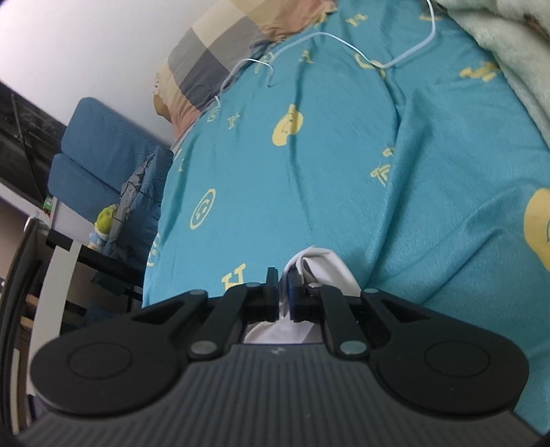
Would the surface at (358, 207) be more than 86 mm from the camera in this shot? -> yes
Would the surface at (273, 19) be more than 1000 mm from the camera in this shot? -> no
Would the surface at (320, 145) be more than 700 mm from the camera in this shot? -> no
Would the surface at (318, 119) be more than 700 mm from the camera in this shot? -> no
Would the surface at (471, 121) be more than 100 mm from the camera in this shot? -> yes
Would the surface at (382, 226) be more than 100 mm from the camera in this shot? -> yes
